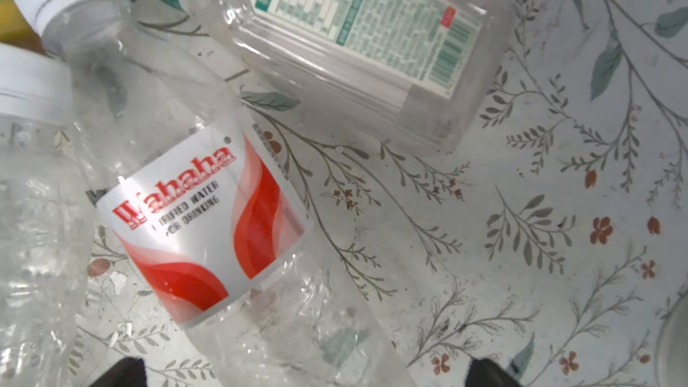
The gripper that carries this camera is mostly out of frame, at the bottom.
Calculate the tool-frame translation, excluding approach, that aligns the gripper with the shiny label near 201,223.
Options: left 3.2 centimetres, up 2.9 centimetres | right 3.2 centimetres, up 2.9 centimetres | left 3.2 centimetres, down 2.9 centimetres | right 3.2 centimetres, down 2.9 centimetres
left 3.2 centimetres, up 2.9 centimetres

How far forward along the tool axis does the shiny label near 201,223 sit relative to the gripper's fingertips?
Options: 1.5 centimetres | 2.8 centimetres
2.8 centimetres

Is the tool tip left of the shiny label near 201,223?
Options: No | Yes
No

